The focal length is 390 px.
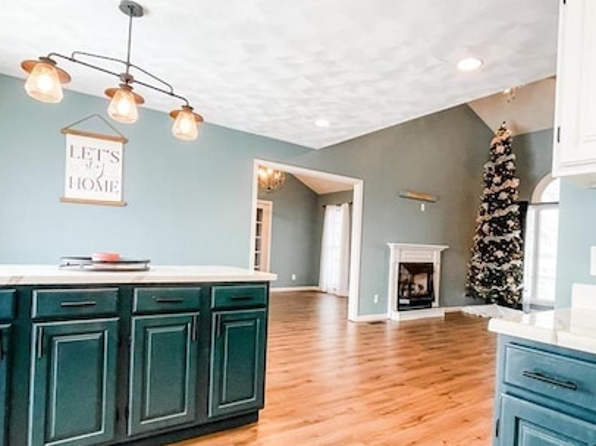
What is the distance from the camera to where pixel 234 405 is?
2.29m

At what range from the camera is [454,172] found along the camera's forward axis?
23.3 feet

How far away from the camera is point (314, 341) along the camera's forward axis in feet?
14.8

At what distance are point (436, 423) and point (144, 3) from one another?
3.03 metres

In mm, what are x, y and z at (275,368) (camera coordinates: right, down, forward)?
(-187, 1323, 3478)

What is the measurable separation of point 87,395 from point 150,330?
1.28 feet

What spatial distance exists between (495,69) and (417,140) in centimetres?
388

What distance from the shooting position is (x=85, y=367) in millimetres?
1929

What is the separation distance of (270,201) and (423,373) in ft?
21.1

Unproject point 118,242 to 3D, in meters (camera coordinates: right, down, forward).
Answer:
(-1.75, 0.22, 4.08)

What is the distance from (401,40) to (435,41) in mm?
211

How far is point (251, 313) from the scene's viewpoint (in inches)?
92.8

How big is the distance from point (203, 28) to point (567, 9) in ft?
6.44

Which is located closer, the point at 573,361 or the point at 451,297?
the point at 573,361

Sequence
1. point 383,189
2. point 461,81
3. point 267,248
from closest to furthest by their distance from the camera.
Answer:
1. point 461,81
2. point 383,189
3. point 267,248

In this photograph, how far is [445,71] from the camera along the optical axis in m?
2.86

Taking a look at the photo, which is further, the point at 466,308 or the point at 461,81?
the point at 466,308

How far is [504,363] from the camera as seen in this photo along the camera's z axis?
1.10 metres

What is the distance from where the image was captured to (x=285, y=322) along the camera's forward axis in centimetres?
563

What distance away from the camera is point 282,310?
664cm

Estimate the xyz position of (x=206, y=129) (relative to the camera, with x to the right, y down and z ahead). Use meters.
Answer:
(-0.99, -1.02, 4.60)

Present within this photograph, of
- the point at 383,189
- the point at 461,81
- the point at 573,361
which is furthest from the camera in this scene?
the point at 383,189

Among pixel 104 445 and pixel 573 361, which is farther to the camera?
pixel 104 445
